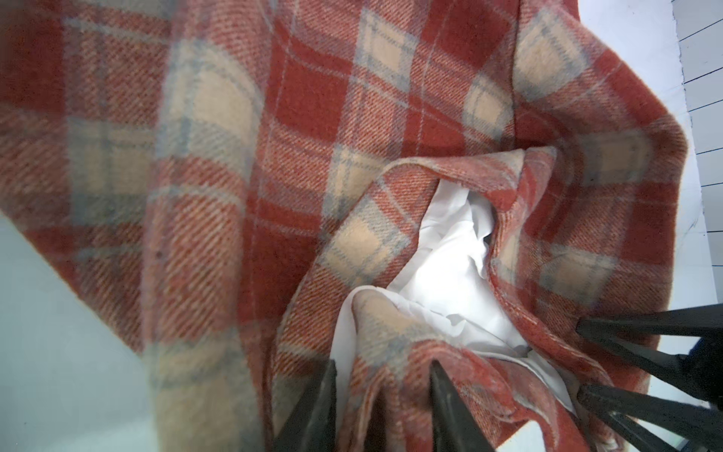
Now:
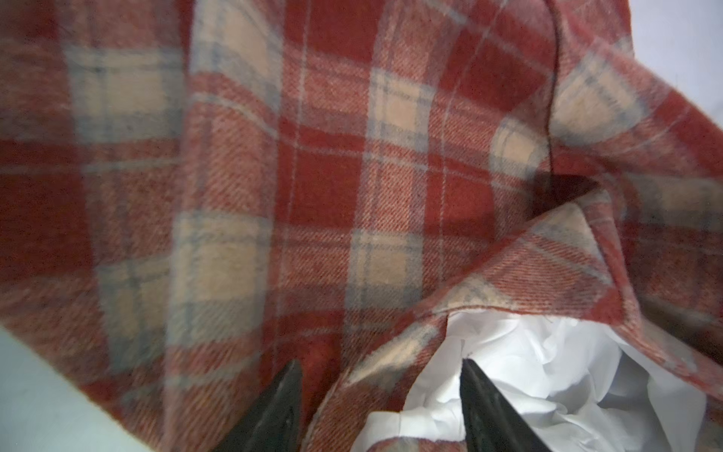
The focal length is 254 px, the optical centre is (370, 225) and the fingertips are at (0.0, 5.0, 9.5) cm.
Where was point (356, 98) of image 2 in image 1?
[347, 28]
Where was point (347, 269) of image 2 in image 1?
[326, 180]
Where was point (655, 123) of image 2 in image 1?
[594, 73]
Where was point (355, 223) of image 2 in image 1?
[337, 138]
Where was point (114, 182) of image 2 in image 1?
[97, 43]
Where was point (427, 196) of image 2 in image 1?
[406, 130]
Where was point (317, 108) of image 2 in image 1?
[309, 27]
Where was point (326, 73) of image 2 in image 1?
[320, 1]
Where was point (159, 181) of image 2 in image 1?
[144, 56]
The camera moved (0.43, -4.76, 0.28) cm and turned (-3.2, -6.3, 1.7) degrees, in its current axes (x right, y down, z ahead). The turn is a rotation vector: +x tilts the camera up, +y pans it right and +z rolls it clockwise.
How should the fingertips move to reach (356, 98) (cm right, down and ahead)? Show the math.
In image 1: (347, 28)
Lens distortion: small
Without the rotation = (347, 28) rotated by (3.2, 6.3, -1.7) degrees = (368, 6)
Shift in y = 6 - 98 = -92 px
Pixels from centre = 6 - 225 = -219 px
Depth = (focal length · move down - pixels from centre · move ahead) / shift = (254 · (-4.76) - (-219) · 0.28) / (-92) = (-1209.04 - (-61.32)) / (-92) = -1147.72 / (-92) = 12.5 cm
Right of the camera ≈ -0.7 cm
Down from the camera ≈ -5.9 cm
Offset = (right, down, depth) - fingertips = (-0.7, -5.9, 12.5) - (0.0, 5.0, 9.5) = (-0.7, -10.9, 3.0) cm
Would the fingertips close on that exact spot? no
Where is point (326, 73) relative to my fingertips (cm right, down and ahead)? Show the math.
In image 1: (320, 1)
Lens distortion: small
Without the rotation = (320, 1) rotated by (3.2, 6.3, -1.7) degrees = (340, -20)
Shift in y = -20 - 73 = -93 px
Pixels from centre = -20 - 225 = -245 px
Depth = (focal length · move down - pixels from centre · move ahead) / shift = (254 · (-4.76) - (-245) · 0.28) / (-93) = (-1209.04 - (-68.6)) / (-93) = -1140.44 / (-93) = 12.3 cm
Right of the camera ≈ -2.1 cm
Down from the camera ≈ -6.9 cm
Offset = (right, down, depth) - fingertips = (-2.1, -6.9, 12.3) - (0.0, 5.0, 9.5) = (-2.1, -11.9, 2.8) cm
Would the fingertips close on that exact spot? no
